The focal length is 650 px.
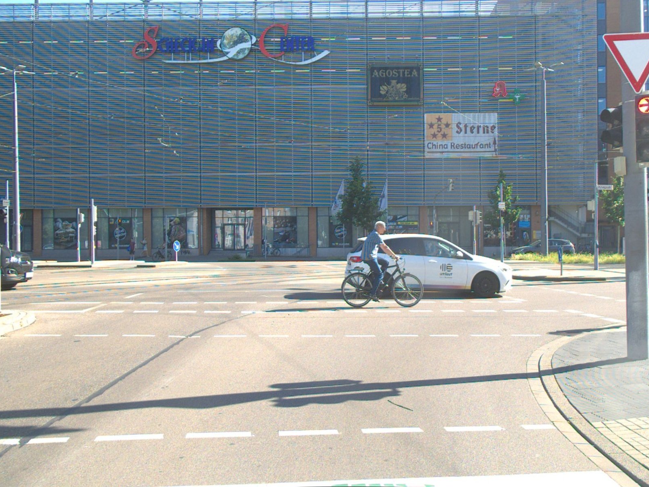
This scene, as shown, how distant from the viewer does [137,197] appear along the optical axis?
6384 centimetres

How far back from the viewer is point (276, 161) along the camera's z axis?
63018 mm

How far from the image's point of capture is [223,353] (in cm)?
866

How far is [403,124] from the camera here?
62418 mm

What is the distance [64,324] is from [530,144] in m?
57.0

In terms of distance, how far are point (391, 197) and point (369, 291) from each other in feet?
160

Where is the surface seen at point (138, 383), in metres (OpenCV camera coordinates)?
(-1.95, 1.41, 6.98)

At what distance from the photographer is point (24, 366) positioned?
25.3 feet

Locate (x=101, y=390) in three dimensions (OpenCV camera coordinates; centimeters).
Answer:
(-223, 140, 664)

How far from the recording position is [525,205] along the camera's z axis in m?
62.4

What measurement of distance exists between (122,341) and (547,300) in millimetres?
10289

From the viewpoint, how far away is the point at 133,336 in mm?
10071

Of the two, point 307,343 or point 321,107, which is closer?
point 307,343

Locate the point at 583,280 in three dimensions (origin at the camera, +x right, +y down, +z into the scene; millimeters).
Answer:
(8788, 1193, 21975)

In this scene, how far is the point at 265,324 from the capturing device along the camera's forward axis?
38.2ft

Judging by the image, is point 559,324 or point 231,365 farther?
point 559,324

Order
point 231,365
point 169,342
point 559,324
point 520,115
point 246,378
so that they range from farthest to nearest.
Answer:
point 520,115
point 559,324
point 169,342
point 231,365
point 246,378

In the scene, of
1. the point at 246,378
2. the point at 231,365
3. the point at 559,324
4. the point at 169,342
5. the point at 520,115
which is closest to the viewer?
the point at 246,378

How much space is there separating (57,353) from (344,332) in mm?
4274

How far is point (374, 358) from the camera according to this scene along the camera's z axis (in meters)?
8.46

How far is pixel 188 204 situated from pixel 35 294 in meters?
46.6

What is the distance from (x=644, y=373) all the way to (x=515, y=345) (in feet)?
8.05

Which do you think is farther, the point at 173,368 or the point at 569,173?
the point at 569,173
